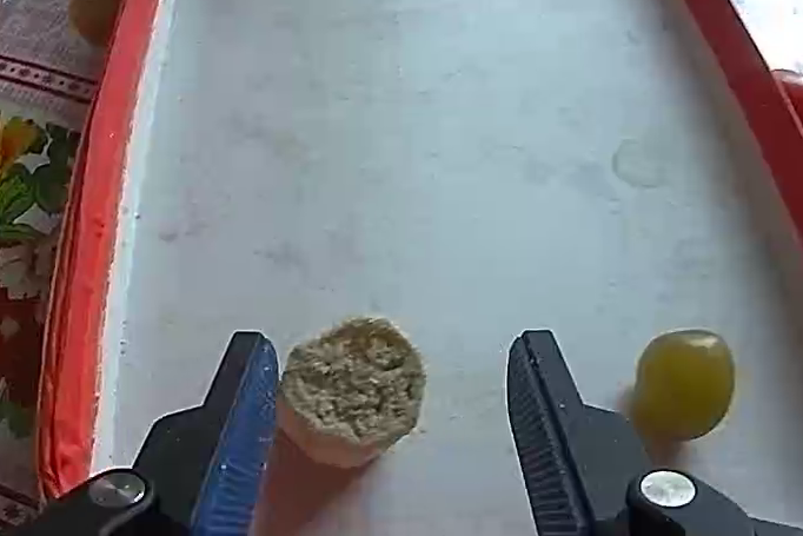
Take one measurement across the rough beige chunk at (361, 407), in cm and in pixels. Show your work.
Physical size: about 2.4 cm
Endpoints: (311, 340), (390, 445)
Size in pixels = sqrt((390 - 311)^2 + (445 - 340)^2) = 131 px
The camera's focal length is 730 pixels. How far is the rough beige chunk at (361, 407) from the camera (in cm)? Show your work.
Depth = focal length * physical size / size in pixels = 730 * 2.4 / 131 = 13.4 cm
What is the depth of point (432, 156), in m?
0.214
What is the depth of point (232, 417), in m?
0.094
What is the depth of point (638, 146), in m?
0.231
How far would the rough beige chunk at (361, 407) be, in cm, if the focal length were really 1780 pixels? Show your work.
Depth = focal length * physical size / size in pixels = 1780 * 2.4 / 131 = 32.6 cm
